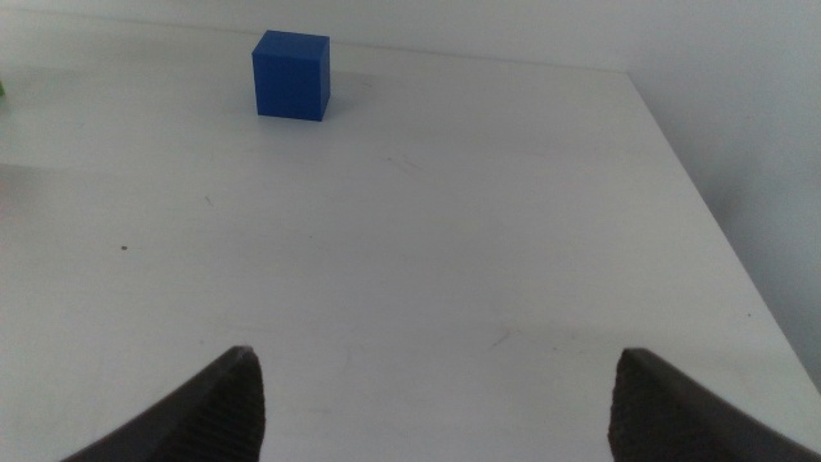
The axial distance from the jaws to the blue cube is 35.7 centimeters.
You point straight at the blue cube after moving 9.7 centimeters left and 4.7 centimeters up.
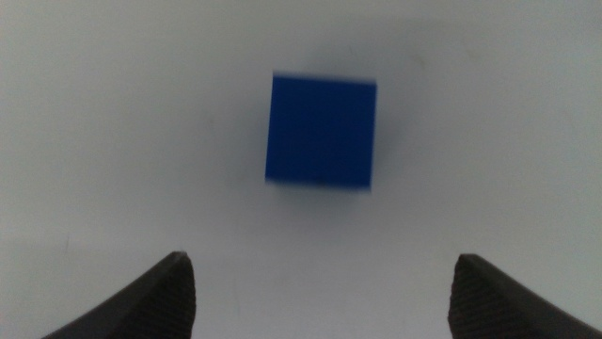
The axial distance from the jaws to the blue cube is 8.9 centimeters.
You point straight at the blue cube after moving 0.3 centimeters right and 1.7 centimeters up.
